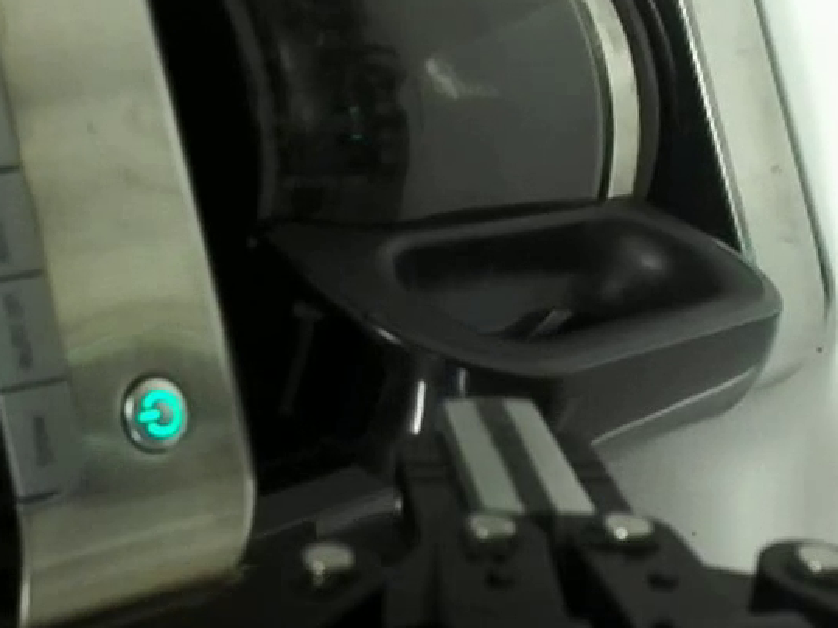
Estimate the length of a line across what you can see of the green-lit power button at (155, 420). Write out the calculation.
Physical size ≈ 1.2 cm
Edge pixels: (155, 375), (155, 453)
Size in pixels = 453 - 375 = 78 px
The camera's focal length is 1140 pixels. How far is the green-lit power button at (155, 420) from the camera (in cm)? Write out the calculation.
Distance from the camera = focal length · physical size / size in pixels = 1140 · 1.2 / 78 = 17.5 cm
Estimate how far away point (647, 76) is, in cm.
30.7
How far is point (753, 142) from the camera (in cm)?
32.1
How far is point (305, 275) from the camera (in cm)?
22.3
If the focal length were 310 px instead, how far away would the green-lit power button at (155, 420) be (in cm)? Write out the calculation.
Distance from the camera = focal length · physical size / size in pixels = 310 · 1.2 / 78 = 4.8 cm
